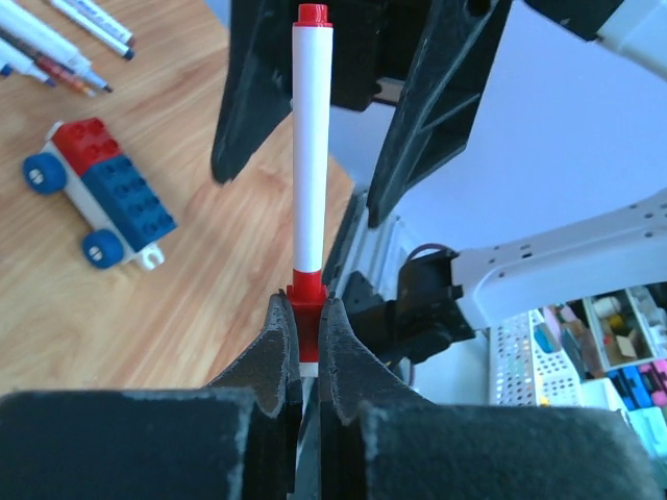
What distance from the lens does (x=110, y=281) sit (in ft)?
1.05

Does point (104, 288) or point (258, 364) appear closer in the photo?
point (258, 364)

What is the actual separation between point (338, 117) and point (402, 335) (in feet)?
1.22

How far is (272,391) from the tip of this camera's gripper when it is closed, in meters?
0.07

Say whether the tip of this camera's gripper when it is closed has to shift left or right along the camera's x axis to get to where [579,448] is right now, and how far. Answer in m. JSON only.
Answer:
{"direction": "right", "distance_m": 0.025}

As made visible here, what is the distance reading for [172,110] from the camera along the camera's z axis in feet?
1.46

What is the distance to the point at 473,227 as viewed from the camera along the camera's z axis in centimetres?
75.0

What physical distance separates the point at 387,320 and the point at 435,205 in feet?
1.09

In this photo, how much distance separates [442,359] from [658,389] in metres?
3.75

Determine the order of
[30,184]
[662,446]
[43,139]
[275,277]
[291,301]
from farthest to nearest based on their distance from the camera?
[662,446] > [275,277] > [43,139] > [30,184] > [291,301]

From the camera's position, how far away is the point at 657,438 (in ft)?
10.76

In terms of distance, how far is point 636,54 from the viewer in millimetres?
255

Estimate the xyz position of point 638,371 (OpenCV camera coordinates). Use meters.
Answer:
(2.415, 0.966, 3.629)

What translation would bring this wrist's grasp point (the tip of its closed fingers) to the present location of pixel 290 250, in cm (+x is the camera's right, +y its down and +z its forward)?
(-4.1, -1.8, 35.2)

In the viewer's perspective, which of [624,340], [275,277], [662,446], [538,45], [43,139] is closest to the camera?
[43,139]

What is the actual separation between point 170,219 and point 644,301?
15.211 feet

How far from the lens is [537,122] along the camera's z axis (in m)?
0.63

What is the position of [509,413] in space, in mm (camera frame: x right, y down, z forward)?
(13, 12, 34)

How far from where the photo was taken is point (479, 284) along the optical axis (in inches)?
15.86

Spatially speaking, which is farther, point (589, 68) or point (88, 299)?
point (589, 68)

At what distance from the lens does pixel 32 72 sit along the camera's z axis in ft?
1.08

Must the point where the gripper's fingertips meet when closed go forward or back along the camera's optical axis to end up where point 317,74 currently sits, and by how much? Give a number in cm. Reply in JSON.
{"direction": "back", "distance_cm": 4.0}

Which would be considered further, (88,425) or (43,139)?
(43,139)

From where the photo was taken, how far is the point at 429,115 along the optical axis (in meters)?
0.17

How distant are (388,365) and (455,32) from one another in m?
0.39

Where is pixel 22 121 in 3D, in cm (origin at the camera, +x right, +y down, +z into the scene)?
(-22.6, -9.3, 31.5)

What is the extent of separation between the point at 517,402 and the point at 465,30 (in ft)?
2.31
